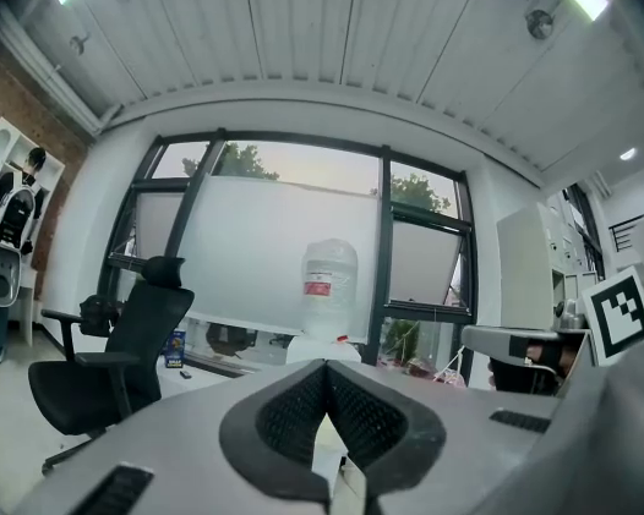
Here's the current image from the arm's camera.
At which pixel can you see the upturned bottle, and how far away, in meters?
(329, 278), 0.78 m

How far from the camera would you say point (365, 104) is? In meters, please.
1.36 m

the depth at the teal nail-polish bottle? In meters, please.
No teal nail-polish bottle in view, so I can't say.

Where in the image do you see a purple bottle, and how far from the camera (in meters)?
I can't find the purple bottle in this picture.

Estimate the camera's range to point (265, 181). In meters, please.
1.57 m

